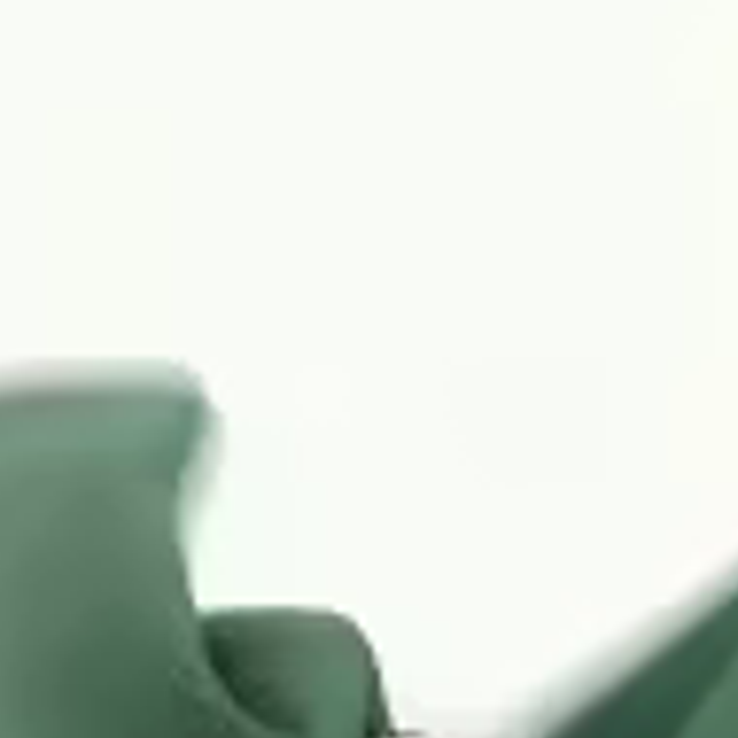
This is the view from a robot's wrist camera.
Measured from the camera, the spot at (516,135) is 17.9 inches away.
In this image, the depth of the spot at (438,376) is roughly 17.4 inches.
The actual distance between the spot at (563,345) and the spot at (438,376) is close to 1.2 inches.
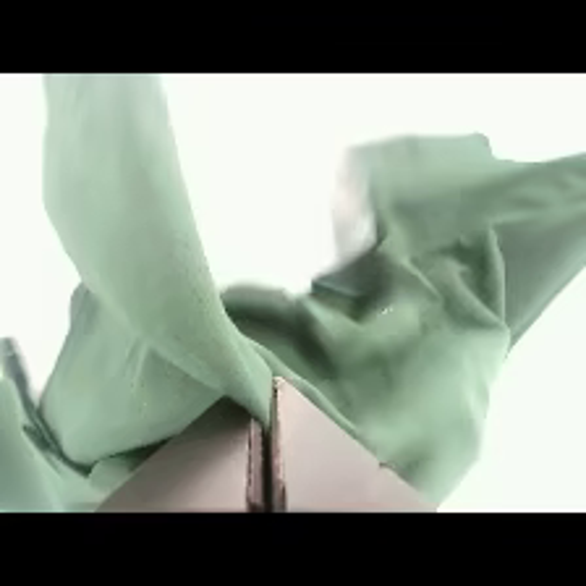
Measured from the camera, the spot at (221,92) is 17.0 inches away.
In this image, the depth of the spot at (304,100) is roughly 18.5 inches.
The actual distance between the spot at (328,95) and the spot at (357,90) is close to 1.2 inches.
